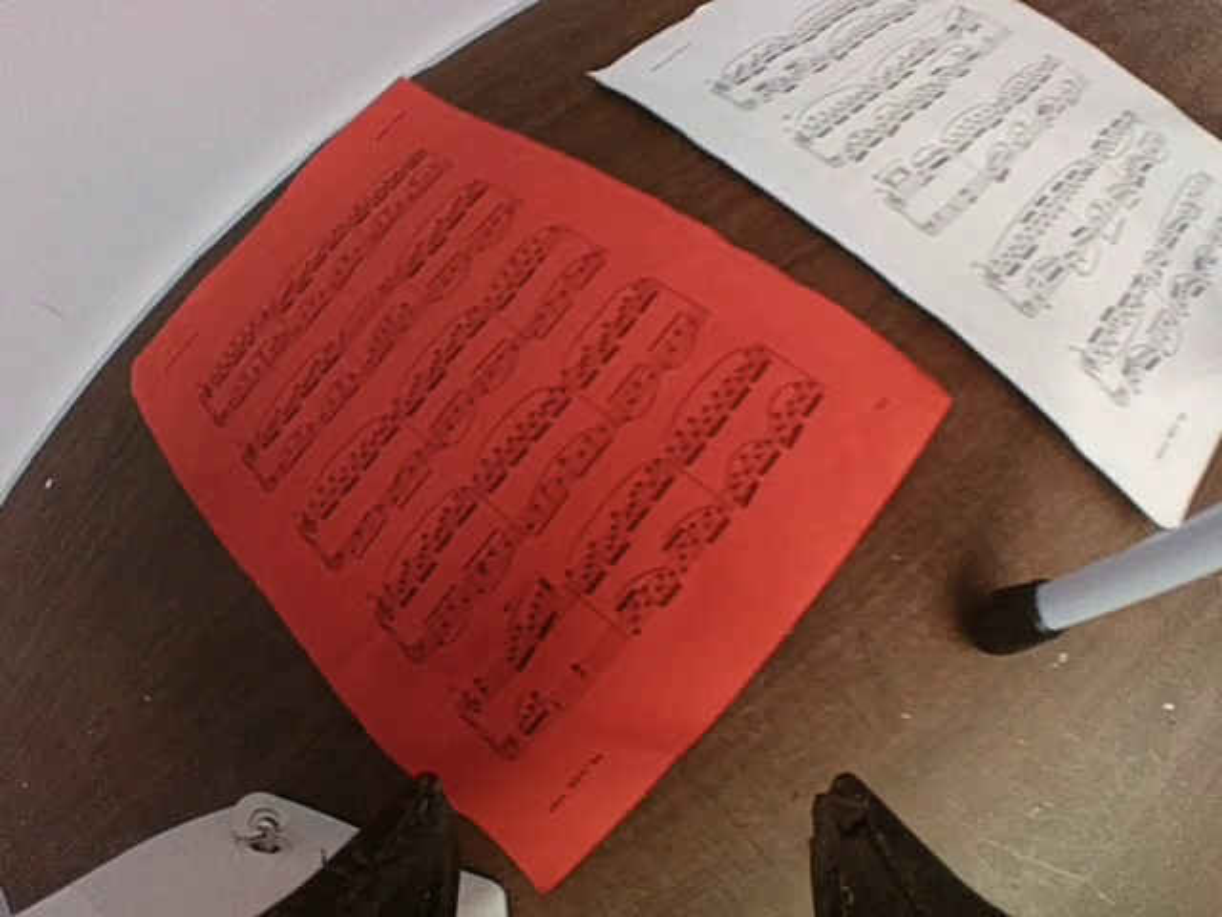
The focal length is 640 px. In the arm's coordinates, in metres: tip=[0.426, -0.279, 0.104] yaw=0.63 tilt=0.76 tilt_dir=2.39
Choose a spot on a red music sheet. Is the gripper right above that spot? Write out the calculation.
Red music sheet: at (537, 453)
Spot straight below the gripper: (685, 753)
Gap right in the image ≈ -0.047 m
Gap up in the image ≈ 0.095 m
Image right, in the arm's axes = (cos(yaw), sin(yaw)) = (cos(0.63), sin(0.63)) = (0.808, 0.589)
Image up, in the arm's axes = (-sin(yaw), cos(yaw)) = (-0.589, 0.808)
Move = gap right × image right + gap up × image up = -0.047 × (0.808, 0.589) + 0.095 × (-0.589, 0.808) = (-0.094, 0.049) m
Target = tip + move = (0.426, -0.279) + (-0.094, 0.049) = (0.332, -0.230) m
Distance to move = √((-0.094)² + 0.049²) = 0.106 m
Lined up (within 0.02 m)? 0.106 ≥ 0.02, so no
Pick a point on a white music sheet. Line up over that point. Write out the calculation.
White music sheet: at (961, 142)
Spot straight below the gripper: (685, 753)
Gap right in the image ≈ 0.123 m
Gap up in the image ≈ 0.221 m
Image right, in the arm's axes = (cos(yaw), sin(yaw)) = (cos(0.63), sin(0.63)) = (0.808, 0.589)
Image up, in the arm's axes = (-sin(yaw), cos(yaw)) = (-0.589, 0.808)
Move = gap right × image right + gap up × image up = 0.123 × (0.808, 0.589) + 0.221 × (-0.589, 0.808) = (-0.031, 0.251) m
Target = tip + move = (0.426, -0.279) + (-0.031, 0.251) = (0.395, -0.028) m
Distance to move = √((-0.031)² + 0.251²) = 0.253 m
Already lined up (within 0.02 m)? 0.253 ≥ 0.02, so no
